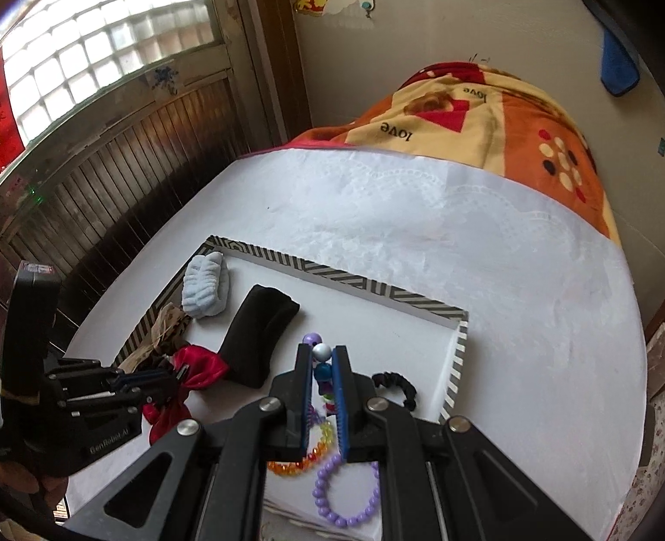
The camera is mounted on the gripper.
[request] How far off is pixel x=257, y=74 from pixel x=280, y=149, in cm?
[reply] 34.1
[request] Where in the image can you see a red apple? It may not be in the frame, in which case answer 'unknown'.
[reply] unknown
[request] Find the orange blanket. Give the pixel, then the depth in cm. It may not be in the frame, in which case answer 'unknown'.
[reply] x=481, y=114, 36.3 cm
